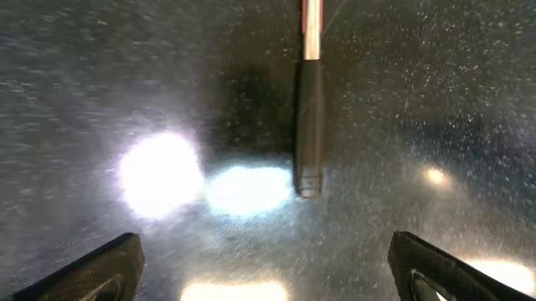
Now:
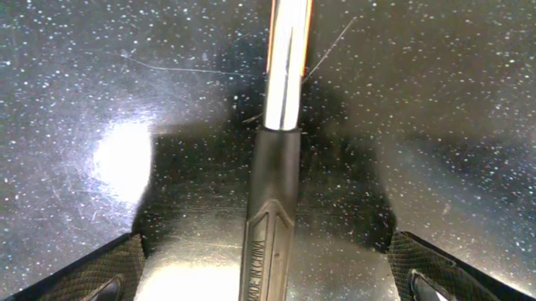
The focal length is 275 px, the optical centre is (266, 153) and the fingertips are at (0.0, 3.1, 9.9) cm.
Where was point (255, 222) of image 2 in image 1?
[303, 114]
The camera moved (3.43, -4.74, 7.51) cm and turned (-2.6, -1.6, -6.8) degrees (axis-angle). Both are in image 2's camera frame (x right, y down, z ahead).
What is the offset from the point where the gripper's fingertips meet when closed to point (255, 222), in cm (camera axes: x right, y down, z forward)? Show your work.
Match in image 1: (303, 114)
Lens distortion: small
Corrected for the turn = (303, 114) rotated by (2.6, 1.6, 6.8) degrees = (316, 106)
Disparity in y = 106 - 222 = -116 px
Pixels from centre = 106 - 153 = -47 px
Depth = (focal length * move down - pixels from centre * move ahead) / disparity = (275 * (-4.74) - (-47) * 7.51) / (-116) = (-1303.5 - (-352.97)) / (-116) = -950.53 / (-116) = 8.2 cm
Right of the camera = (x - centre x) * depth / focal length = (255 - 266) * 8.2 / 275 = -0.3 cm
Down from the camera = (y - centre y) * depth / focal length = (222 - 153) * 8.2 / 275 = 2.1 cm
Offset = (right, down, depth) - fingertips = (-0.3, 2.1, 8.2) - (0.0, 3.1, 9.9) = (-0.3, -1.0, -1.7) cm
Is that point where the fingertips would close? maybe
